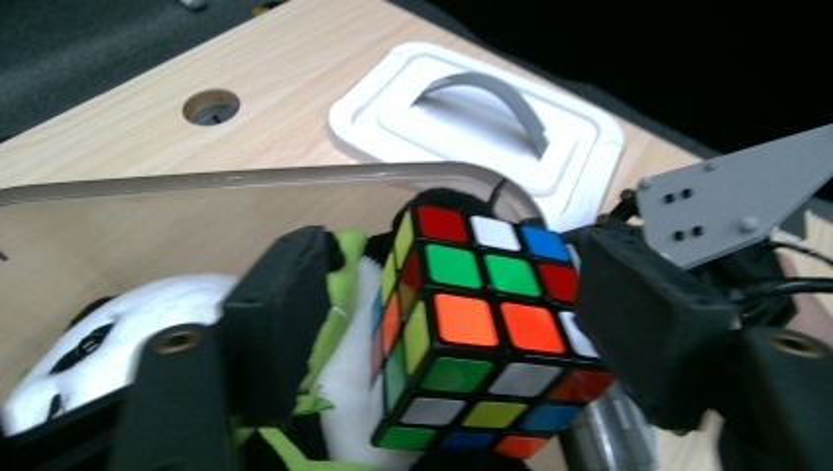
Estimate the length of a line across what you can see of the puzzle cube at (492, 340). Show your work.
Real size ≈ 7.7 cm
Edges: (485, 446), (502, 220)
Size in the image = √((502 − 485)² + (446 − 220)²) = 227 px
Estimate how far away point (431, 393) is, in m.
0.121
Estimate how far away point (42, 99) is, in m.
1.250
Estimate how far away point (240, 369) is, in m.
0.071
